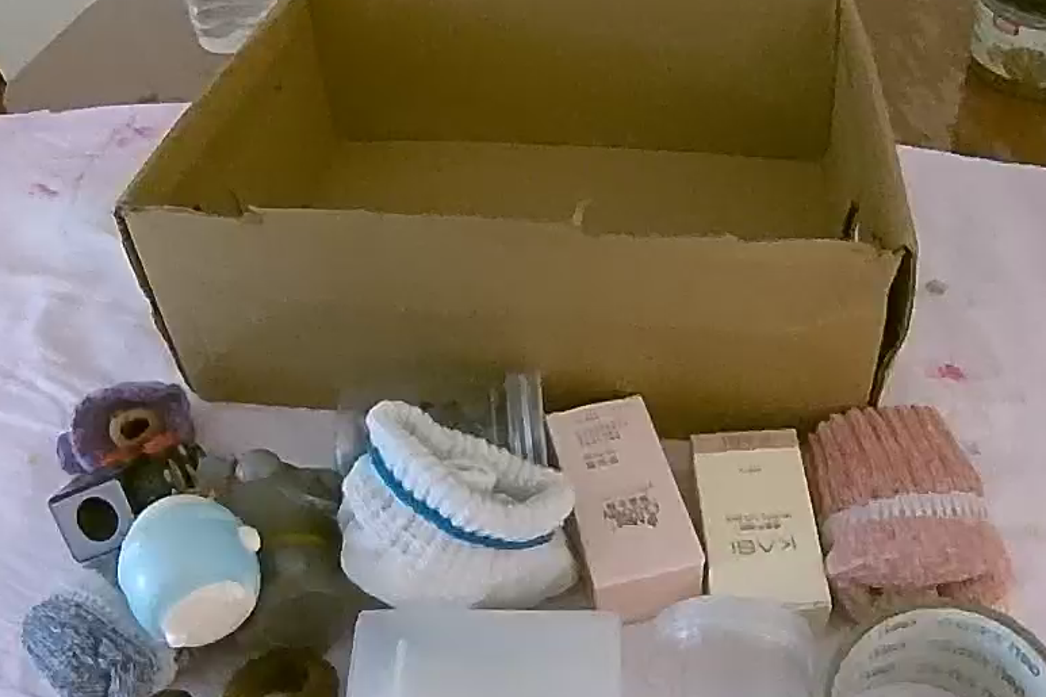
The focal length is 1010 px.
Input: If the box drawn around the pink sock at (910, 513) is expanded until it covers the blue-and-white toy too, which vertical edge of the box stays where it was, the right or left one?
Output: Right.
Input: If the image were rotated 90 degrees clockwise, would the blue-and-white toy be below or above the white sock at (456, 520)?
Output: Above.
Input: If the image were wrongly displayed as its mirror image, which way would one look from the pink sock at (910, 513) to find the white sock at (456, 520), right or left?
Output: Right.
